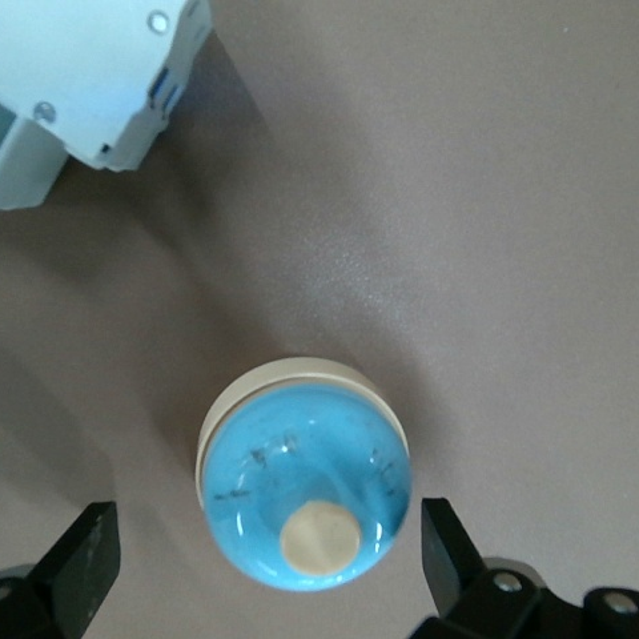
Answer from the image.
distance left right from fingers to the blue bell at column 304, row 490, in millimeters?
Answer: Right: 11mm.
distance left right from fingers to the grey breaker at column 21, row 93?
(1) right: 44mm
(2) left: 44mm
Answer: (2) left: 44mm
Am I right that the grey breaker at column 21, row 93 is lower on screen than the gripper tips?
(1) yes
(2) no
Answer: (2) no
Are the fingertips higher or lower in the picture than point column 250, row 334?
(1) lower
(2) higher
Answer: (1) lower
